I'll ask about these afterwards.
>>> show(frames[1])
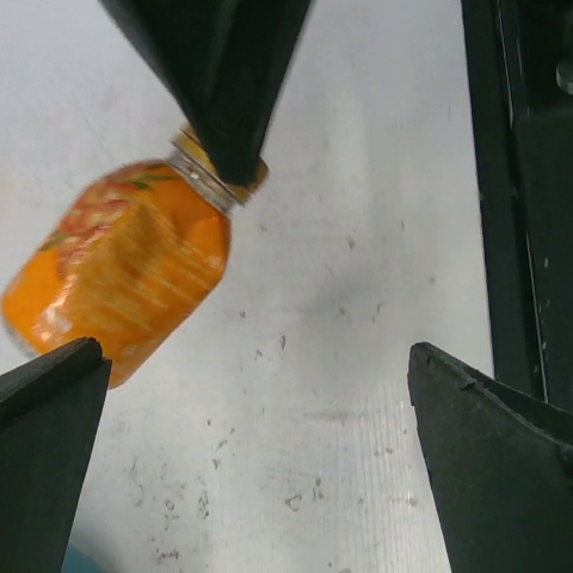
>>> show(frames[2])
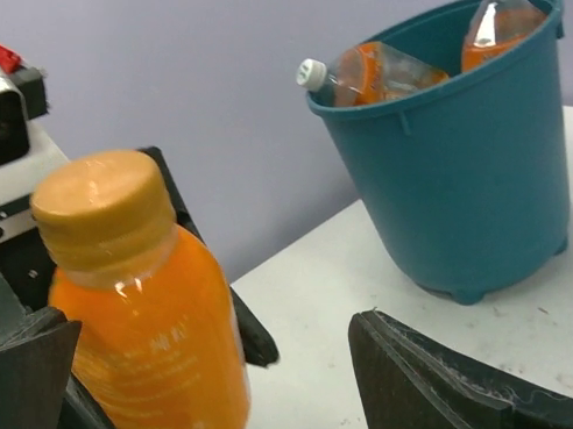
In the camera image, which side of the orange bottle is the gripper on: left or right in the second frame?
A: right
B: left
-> A: right
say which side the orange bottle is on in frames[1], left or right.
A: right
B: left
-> B: left
